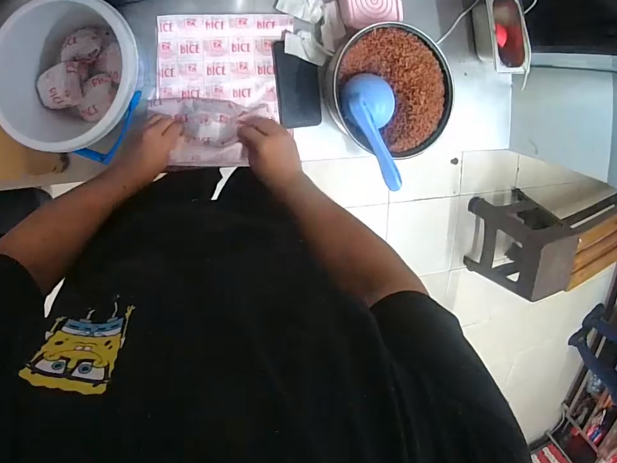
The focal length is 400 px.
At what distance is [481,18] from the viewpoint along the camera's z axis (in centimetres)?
72.9

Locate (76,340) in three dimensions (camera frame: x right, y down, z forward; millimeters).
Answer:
(-156, 79, 232)

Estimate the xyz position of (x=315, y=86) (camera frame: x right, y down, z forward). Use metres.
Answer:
(0.020, -0.268, 0.706)

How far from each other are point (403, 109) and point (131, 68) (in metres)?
0.45

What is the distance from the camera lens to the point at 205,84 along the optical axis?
0.66m

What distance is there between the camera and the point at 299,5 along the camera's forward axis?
62.9 cm

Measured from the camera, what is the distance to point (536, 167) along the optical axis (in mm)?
1760

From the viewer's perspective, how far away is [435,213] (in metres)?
1.85

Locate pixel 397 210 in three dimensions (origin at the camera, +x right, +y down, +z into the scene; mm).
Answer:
(413, -91, 1789)

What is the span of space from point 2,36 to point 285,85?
0.49 meters

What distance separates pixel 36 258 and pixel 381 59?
59.9cm

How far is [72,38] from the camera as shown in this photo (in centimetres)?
49.5

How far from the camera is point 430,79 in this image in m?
0.64

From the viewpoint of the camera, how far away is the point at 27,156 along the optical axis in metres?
0.59

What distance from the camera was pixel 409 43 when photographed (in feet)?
2.02
